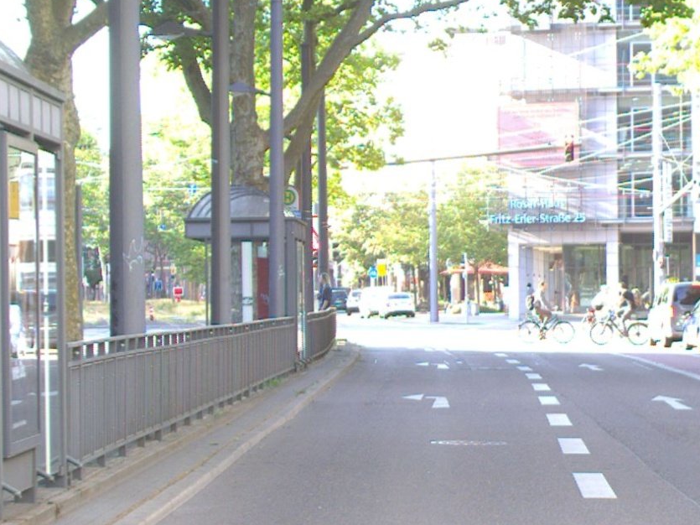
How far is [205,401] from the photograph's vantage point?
27.8 meters

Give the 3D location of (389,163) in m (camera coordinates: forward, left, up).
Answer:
(76.16, -1.05, 2.60)

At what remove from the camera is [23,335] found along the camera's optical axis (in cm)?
1651

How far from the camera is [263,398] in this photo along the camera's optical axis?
35.8m

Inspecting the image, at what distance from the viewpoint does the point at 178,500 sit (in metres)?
20.5

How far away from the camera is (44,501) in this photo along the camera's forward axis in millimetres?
16512

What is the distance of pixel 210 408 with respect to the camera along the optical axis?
2805 centimetres

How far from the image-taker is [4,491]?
1591 cm

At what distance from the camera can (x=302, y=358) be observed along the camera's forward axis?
43.4 meters

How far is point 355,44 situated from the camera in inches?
2624
